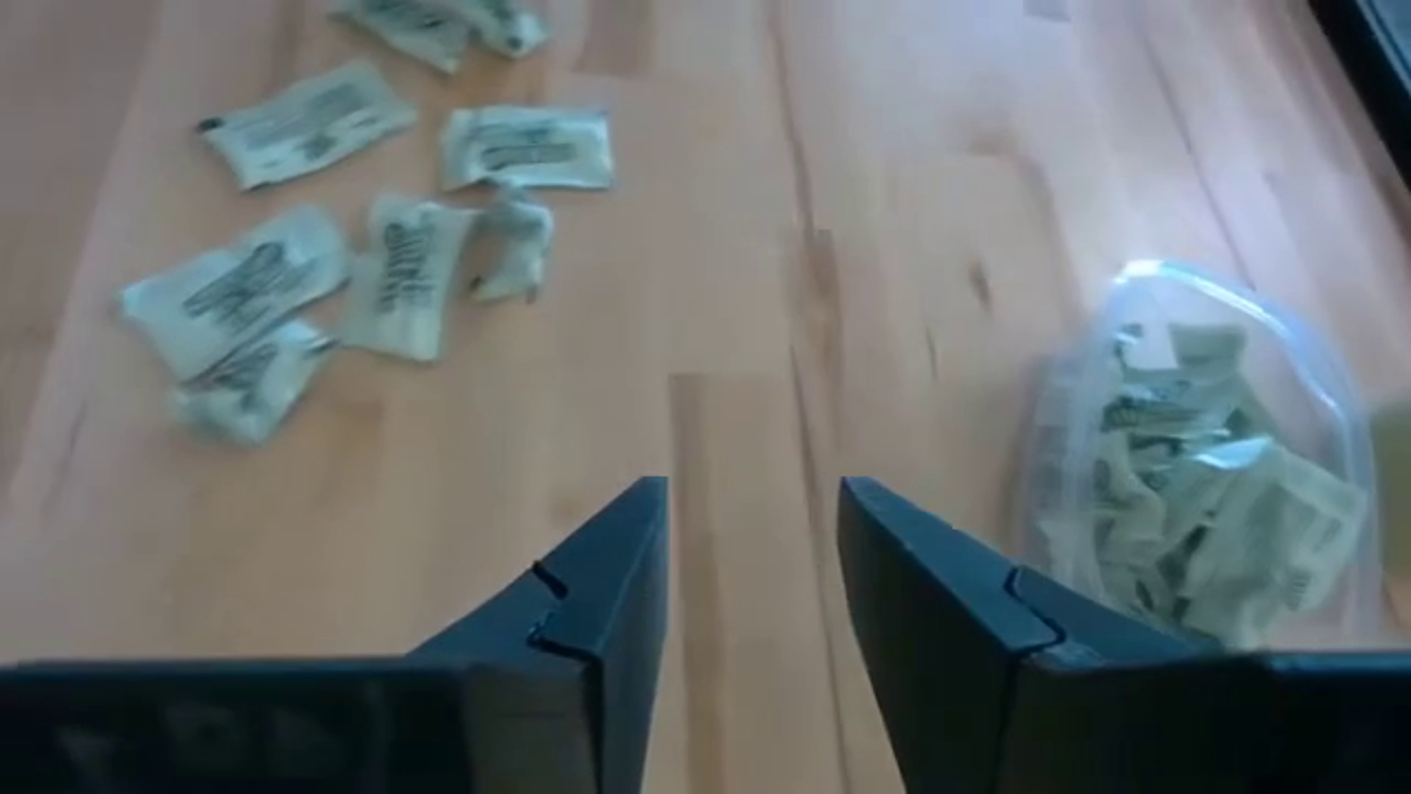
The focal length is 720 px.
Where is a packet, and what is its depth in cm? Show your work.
Position in the image: (281, 140)
Endpoints: (227, 159), (391, 93)
Size in pixels = sqrt((391 - 227)^2 + (159 - 93)^2) = 177 px
True size ≈ 5.8 cm
Distance = focal length * true size / size in pixels = 720 * 5.8 / 177 = 23.6 cm
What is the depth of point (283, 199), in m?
0.23
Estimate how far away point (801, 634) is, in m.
0.22
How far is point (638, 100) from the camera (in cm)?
28.2
